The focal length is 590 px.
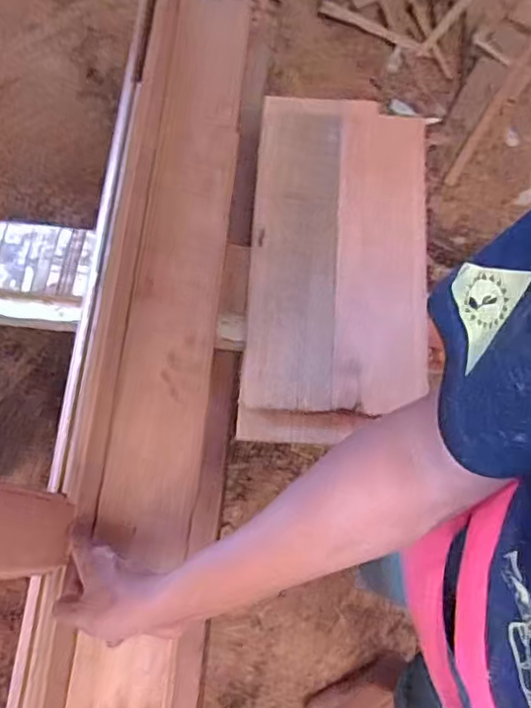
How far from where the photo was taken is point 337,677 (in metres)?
1.37

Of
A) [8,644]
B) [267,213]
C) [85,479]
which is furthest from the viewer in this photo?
[8,644]

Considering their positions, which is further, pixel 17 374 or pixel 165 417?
pixel 17 374

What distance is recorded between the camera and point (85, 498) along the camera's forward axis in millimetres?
611

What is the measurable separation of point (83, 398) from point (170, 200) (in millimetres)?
283

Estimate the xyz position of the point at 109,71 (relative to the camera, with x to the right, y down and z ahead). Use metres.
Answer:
(-0.346, -0.619, 1.323)

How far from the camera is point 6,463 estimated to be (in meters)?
1.28

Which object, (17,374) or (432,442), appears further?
(17,374)

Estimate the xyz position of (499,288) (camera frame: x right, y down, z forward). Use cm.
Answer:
(12.5, -3.4, 32.0)

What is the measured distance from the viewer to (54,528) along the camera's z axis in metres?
0.53

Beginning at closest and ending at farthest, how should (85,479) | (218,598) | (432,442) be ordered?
1. (432,442)
2. (218,598)
3. (85,479)

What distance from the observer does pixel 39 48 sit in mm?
1240

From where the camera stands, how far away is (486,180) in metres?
1.89

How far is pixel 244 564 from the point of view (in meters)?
0.43

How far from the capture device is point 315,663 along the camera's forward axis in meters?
1.38

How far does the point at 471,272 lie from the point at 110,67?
1229 mm

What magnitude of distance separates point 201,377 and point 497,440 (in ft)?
1.47

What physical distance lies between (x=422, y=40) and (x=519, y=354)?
2127 mm

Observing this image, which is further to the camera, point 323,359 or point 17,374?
point 17,374

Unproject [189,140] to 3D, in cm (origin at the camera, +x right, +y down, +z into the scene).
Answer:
(-10.4, -28.5, 80.4)

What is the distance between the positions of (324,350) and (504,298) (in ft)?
1.30

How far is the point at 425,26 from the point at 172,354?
188.5 centimetres

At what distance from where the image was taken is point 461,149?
193.5 centimetres
